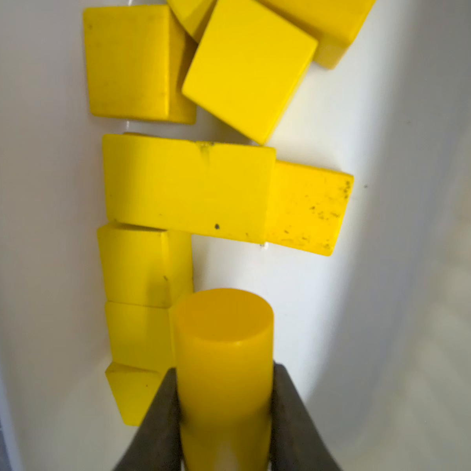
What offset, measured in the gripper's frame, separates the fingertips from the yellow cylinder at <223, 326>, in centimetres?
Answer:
right 0.1 cm, then up 3.8 cm, then back 1.3 cm
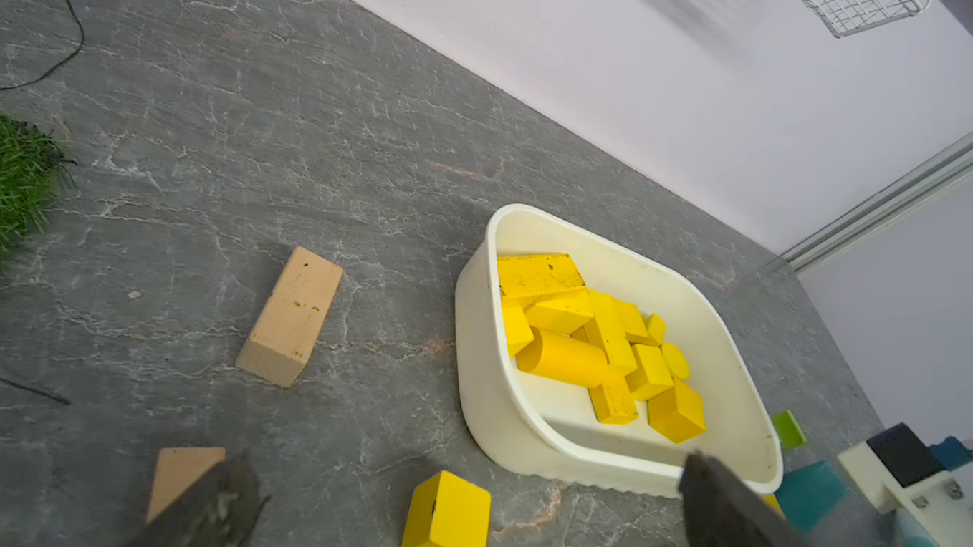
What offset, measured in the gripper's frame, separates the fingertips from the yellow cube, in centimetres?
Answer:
left 0.4 cm, then down 13.1 cm, then forward 7.7 cm
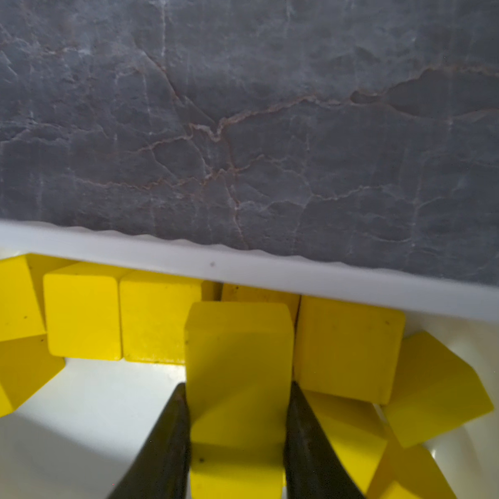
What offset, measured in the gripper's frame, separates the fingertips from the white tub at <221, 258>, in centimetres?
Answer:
left 0.3 cm, then up 6.0 cm, then back 1.3 cm
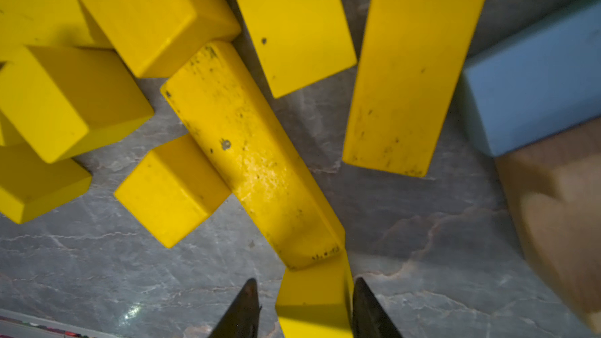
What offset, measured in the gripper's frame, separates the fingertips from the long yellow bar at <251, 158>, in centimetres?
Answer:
left 2.1 cm, then up 5.1 cm, then forward 1.7 cm
